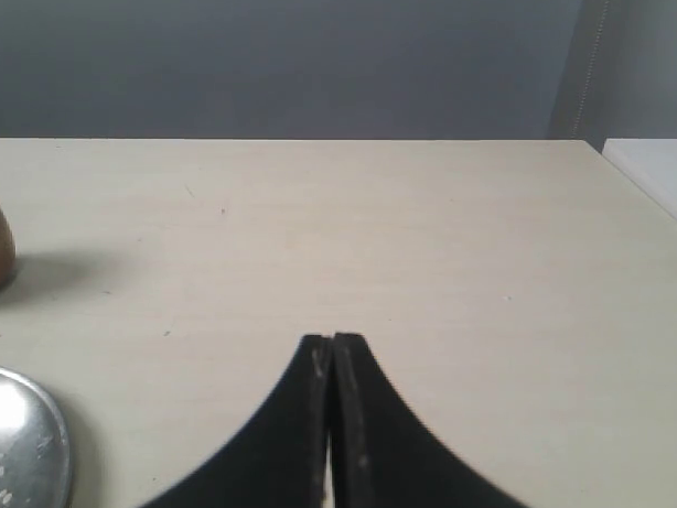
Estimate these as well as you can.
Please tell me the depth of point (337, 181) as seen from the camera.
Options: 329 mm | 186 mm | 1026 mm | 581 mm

581 mm

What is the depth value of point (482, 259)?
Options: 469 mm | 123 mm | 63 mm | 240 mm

469 mm

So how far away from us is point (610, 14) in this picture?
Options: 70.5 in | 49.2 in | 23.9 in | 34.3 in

34.3 in

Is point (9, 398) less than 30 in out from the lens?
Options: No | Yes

Yes

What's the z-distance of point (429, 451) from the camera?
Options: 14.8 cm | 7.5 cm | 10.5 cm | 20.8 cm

7.5 cm

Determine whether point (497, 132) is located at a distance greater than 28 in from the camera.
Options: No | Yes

Yes

